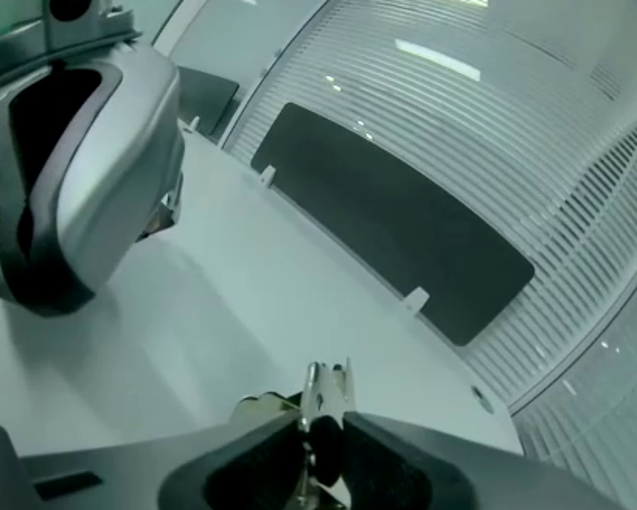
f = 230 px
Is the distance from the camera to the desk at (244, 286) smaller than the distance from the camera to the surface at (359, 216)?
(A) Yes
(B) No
A
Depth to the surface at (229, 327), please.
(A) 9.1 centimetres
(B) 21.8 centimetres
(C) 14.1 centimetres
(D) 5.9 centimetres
B
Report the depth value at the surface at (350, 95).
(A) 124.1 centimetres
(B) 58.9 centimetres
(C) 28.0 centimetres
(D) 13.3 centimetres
B
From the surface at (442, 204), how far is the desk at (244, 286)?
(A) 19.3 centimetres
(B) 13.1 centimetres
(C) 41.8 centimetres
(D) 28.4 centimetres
C
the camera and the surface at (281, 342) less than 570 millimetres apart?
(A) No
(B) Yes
B
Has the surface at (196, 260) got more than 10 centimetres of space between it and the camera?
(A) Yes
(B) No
A
